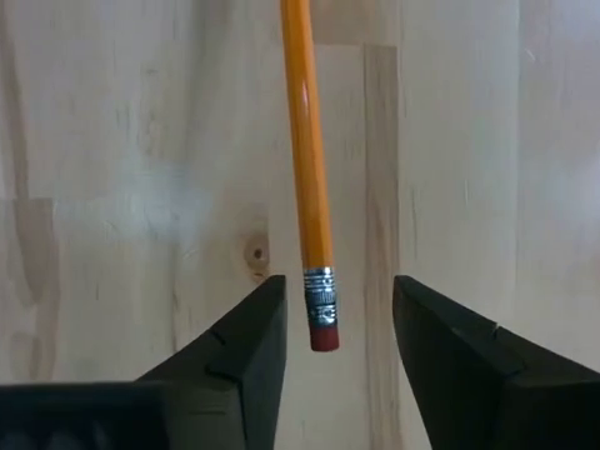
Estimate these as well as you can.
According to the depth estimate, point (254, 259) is 134 millimeters from the camera.
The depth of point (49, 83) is 122 millimeters.
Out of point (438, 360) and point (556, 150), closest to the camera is point (438, 360).
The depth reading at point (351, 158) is 135 millimeters.
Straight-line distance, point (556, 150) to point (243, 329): 132 millimeters.
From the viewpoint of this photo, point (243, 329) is 73 millimeters away.
